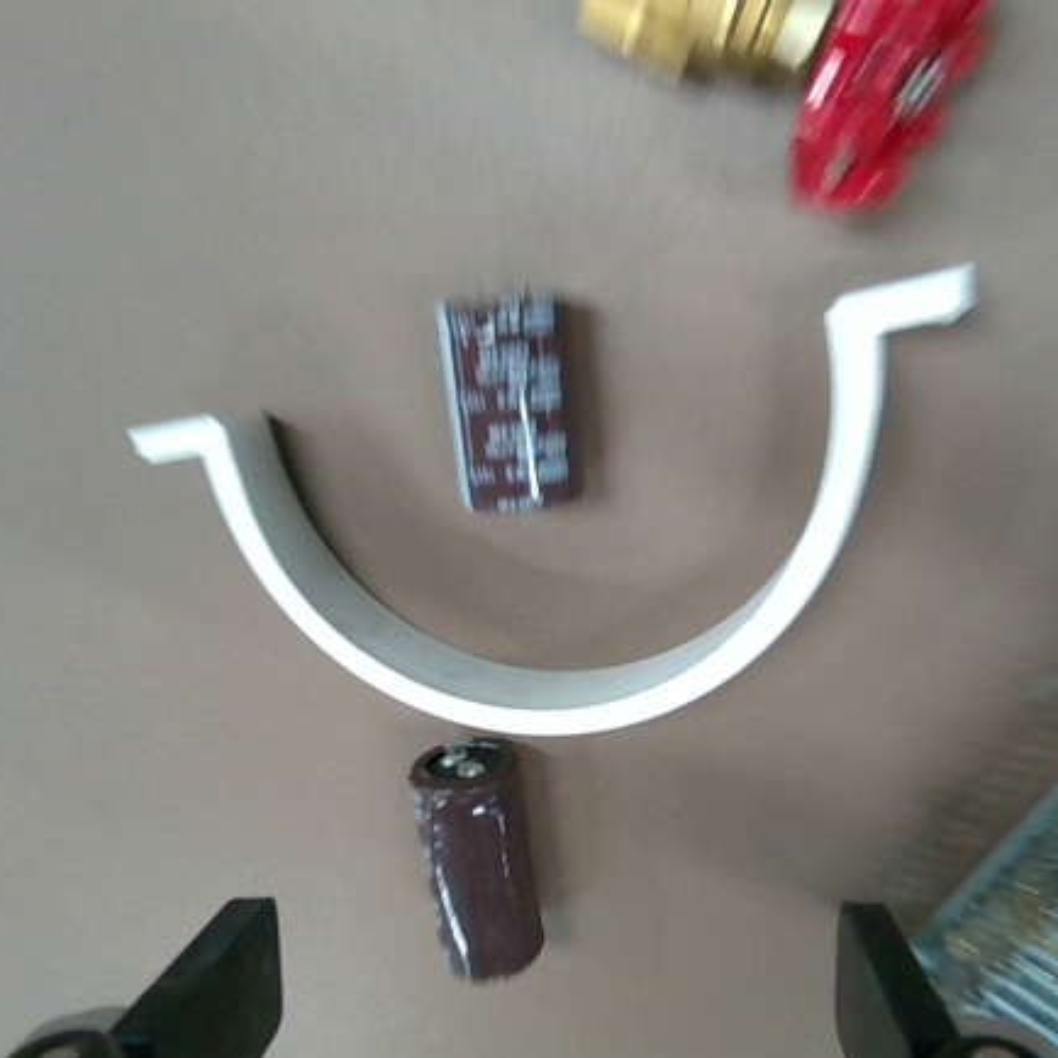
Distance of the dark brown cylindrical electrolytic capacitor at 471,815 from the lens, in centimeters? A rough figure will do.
25 cm
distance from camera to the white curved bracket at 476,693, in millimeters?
242 mm
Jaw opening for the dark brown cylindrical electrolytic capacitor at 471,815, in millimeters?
28 mm
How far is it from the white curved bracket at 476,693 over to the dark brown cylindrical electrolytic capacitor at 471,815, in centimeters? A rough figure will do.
3 cm
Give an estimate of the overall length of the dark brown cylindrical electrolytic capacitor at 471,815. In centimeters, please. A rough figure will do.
7 cm
